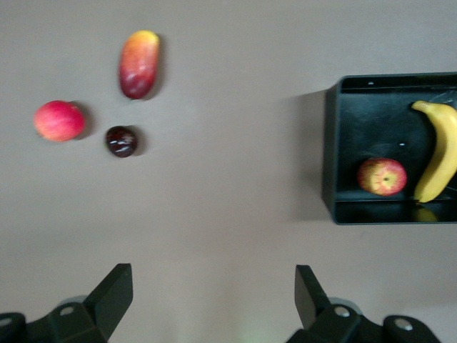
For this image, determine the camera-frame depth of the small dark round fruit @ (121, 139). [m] 0.507 meters or so.
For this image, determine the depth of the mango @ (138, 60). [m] 0.472 meters or so.
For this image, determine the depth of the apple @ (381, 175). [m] 0.483 meters or so.
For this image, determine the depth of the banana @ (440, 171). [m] 0.506 meters or so.
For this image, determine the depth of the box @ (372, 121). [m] 0.528 meters or so.
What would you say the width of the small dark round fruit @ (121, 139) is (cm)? Around 6.0 centimeters, I'd say.
